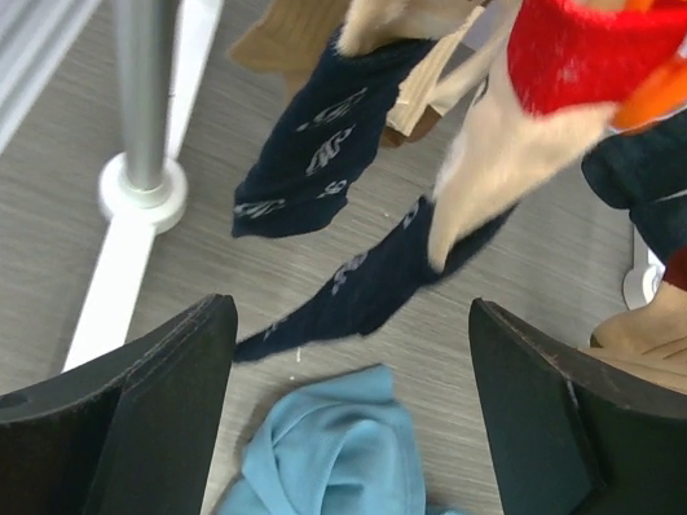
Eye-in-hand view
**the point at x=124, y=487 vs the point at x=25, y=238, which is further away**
the point at x=25, y=238

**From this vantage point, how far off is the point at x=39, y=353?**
330mm

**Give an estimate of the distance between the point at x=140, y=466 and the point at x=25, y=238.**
315mm

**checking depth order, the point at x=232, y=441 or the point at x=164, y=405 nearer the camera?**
the point at x=164, y=405

